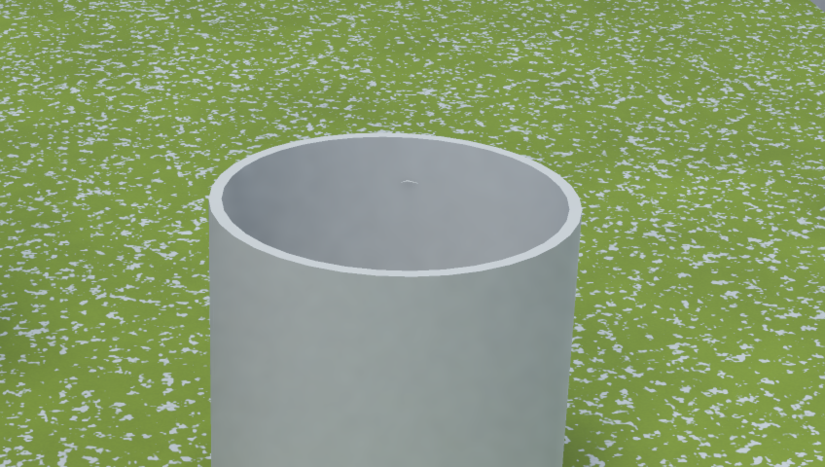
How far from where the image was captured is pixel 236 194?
0.459 meters

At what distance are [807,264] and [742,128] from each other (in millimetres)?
130

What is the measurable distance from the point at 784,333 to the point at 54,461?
8.96 inches

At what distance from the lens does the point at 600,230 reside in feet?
2.114

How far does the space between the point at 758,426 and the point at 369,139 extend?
13.9cm

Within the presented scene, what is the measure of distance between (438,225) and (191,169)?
212 mm

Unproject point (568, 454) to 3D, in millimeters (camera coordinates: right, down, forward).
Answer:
(42, 60, 503)

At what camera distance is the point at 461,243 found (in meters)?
0.491

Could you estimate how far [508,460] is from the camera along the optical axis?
0.435 m

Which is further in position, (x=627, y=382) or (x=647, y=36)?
(x=647, y=36)

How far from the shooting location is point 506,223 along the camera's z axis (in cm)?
48.0

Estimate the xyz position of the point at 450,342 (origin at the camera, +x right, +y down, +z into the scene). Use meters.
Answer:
(0.009, 0.024, 0.413)

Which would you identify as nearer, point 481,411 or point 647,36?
point 481,411

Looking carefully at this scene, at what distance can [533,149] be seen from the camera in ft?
2.343

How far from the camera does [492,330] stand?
0.417 m

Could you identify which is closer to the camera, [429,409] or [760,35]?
[429,409]

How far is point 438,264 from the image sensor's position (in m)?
0.495
